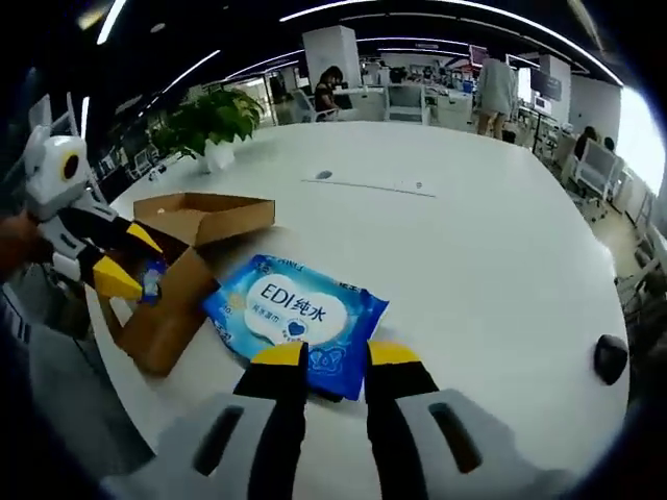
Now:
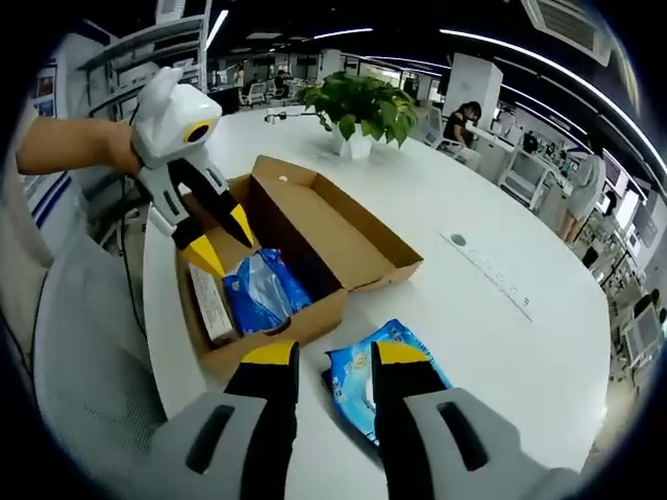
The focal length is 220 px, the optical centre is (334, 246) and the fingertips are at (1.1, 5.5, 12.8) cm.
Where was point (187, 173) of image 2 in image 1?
[78, 217]
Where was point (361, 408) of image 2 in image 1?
[250, 342]
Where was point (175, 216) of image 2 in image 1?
[73, 249]
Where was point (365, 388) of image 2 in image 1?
[245, 321]
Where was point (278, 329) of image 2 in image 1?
[156, 301]
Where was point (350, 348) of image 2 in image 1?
[219, 292]
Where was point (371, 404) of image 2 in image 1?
[259, 334]
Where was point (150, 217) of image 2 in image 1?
[56, 263]
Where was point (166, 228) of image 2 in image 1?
[70, 266]
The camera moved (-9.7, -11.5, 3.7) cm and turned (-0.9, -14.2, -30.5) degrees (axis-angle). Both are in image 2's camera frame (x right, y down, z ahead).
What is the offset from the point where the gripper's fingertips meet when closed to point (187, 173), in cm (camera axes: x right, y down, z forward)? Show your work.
Match in image 1: (78, 217)
Lens distortion: too large to triangulate
Depth ≈ 18.2 cm
Right of the camera ≈ -15.3 cm
Down from the camera ≈ -7.6 cm
From the fingertips = (right, down, depth) - fingertips = (-15.3, -7.6, 18.2) - (1.1, 5.5, 12.8) = (-16.4, -13.1, 5.4) cm
Would the fingertips close on that exact spot? no
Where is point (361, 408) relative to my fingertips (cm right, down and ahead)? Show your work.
Match in image 1: (250, 342)
Lens distortion: too large to triangulate
Depth ≈ 17.1 cm
Right of the camera ≈ 2.6 cm
Down from the camera ≈ 16.0 cm
From the fingertips = (right, down, depth) - fingertips = (2.6, 16.0, 17.1) - (1.1, 5.5, 12.8) = (1.5, 10.5, 4.3) cm
Would the fingertips close on that exact spot? no
